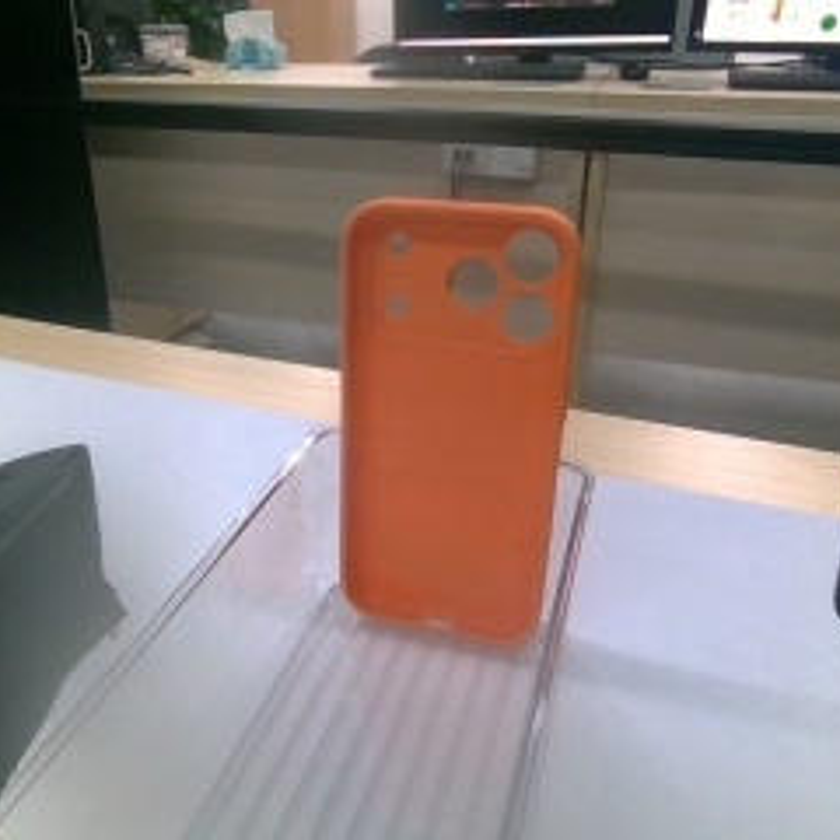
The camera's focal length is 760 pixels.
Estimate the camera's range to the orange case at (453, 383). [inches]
approx. 10.0 inches
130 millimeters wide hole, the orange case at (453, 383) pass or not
yes
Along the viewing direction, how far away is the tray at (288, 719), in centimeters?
approx. 25.1 centimeters
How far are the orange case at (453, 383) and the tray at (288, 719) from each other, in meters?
approx. 0.124 meters
